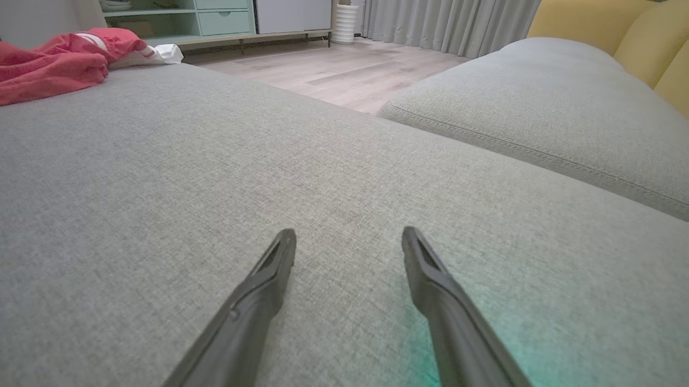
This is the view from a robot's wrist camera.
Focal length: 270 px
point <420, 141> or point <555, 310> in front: point <555, 310>
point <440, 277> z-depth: 79 millimeters
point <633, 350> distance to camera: 90 millimeters
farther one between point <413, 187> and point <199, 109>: point <199, 109>
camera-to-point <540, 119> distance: 374 millimeters
